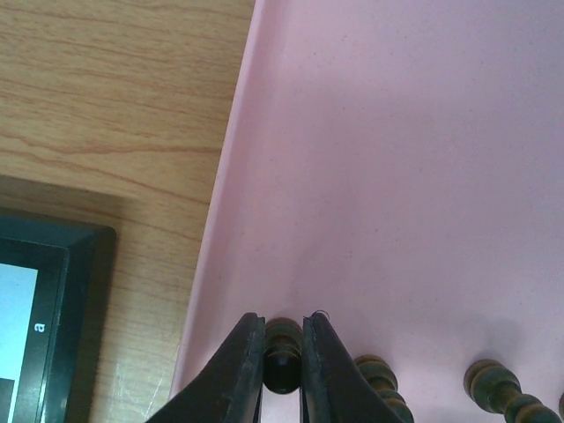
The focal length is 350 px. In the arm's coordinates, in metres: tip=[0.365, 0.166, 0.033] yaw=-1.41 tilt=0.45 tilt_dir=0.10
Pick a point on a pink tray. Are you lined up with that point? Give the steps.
Pink tray: pixel (389, 193)
Going straight down, the gripper lands at: (286, 333)
Error right in the image: about 0.035 m
Error up in the image: about 0.040 m
Image right, in the arm's axes = (cos(yaw), sin(yaw)) = (cos(-1.41), sin(-1.41)) = (0.160, -0.987)
Image up, in the arm's axes = (-sin(yaw), cos(yaw)) = (0.987, 0.160)
Move = error right * image right + error up * image up = 0.035 * (0.160, -0.987) + 0.040 * (0.987, 0.160) = (0.045, -0.028) m
New position = tip + move = (0.365, 0.166) + (0.045, -0.028) = (0.410, 0.138) m
Length of the move = sqrt(0.045^2 + (-0.028)^2) = 0.053 m
Lined up (within 0.02 m)? 0.053 >= 0.02, so no
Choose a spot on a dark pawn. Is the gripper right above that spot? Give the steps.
Dark pawn: pixel (492, 387)
Going straight down, the gripper lands at: (286, 333)
Error right in the image: about 0.066 m
Error up in the image: about -0.021 m
Image right, in the arm's axes = (cos(yaw), sin(yaw)) = (cos(-1.41), sin(-1.41)) = (0.160, -0.987)
Image up, in the arm's axes = (-sin(yaw), cos(yaw)) = (0.987, 0.160)
Move = error right * image right + error up * image up = 0.066 * (0.160, -0.987) + (-0.021) * (0.987, 0.160) = (-0.010, -0.069) m
New position = tip + move = (0.365, 0.166) + (-0.010, -0.069) = (0.355, 0.097) m
Length of the move = sqrt((-0.010)^2 + (-0.069)^2) = 0.070 m
Lined up (within 0.02 m)? 0.070 >= 0.02, so no
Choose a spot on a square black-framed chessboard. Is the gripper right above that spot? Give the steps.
Square black-framed chessboard: pixel (55, 262)
Going straight down, the gripper lands at: (286, 333)
Error right in the image: about -0.067 m
Error up in the image: about 0.018 m
Image right, in the arm's axes = (cos(yaw), sin(yaw)) = (cos(-1.41), sin(-1.41)) = (0.160, -0.987)
Image up, in the arm's axes = (-sin(yaw), cos(yaw)) = (0.987, 0.160)
Move = error right * image right + error up * image up = -0.067 * (0.160, -0.987) + 0.018 * (0.987, 0.160) = (0.007, 0.069) m
New position = tip + move = (0.365, 0.166) + (0.007, 0.069) = (0.372, 0.235) m
Length of the move = sqrt(0.007^2 + 0.069^2) = 0.069 m
Lined up (within 0.02 m)? 0.069 >= 0.02, so no
